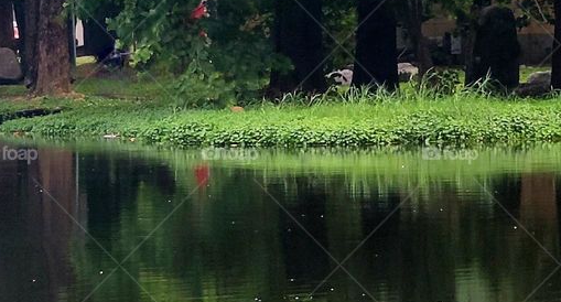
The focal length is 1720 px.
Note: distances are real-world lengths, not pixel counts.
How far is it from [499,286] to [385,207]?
5.24 meters

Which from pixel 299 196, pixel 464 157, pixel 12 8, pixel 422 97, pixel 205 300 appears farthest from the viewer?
pixel 12 8

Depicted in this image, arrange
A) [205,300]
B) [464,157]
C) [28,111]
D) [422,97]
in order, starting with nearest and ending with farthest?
[205,300], [464,157], [422,97], [28,111]

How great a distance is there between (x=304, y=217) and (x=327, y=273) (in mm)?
3773

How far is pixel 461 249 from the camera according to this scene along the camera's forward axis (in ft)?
52.0

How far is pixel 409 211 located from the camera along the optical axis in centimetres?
1874

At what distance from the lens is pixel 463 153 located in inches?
1034

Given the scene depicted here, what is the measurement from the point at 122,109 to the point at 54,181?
12.0 m

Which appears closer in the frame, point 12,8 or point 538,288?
point 538,288

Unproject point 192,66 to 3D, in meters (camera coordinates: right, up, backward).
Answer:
(-1.68, 1.61, -32.80)

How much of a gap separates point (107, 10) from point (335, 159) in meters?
22.0

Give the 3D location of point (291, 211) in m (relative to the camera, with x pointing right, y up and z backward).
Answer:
(0.12, -0.66, -19.06)

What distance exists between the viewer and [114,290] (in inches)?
552

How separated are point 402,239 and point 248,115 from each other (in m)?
14.2

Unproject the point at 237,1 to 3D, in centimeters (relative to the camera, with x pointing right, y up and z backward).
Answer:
(-83, 289, -3325)

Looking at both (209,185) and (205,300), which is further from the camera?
(209,185)

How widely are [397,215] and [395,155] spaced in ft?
25.2

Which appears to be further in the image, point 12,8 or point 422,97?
point 12,8

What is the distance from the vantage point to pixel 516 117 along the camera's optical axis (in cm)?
2889

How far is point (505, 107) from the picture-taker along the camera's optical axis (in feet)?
97.4

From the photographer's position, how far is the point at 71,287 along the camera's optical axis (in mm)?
14221

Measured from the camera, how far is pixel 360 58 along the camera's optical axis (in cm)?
3660

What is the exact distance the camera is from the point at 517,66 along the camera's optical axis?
35704 mm
